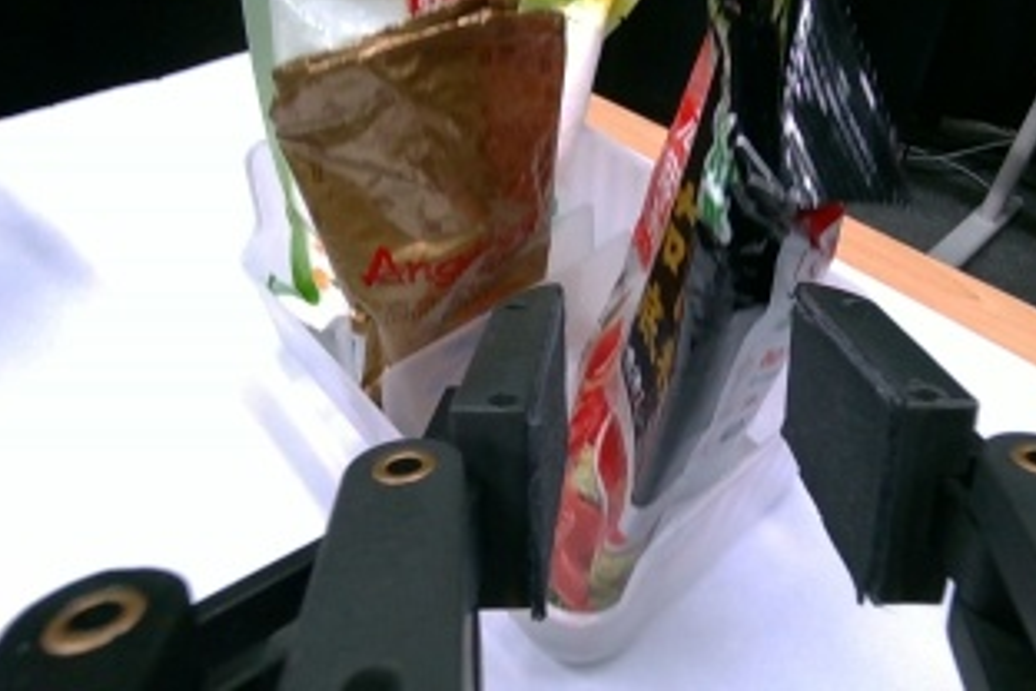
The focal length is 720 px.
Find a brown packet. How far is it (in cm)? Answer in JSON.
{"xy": [413, 114], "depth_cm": 19.3}
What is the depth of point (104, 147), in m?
0.434
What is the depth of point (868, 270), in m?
0.435
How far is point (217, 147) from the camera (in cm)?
44.6
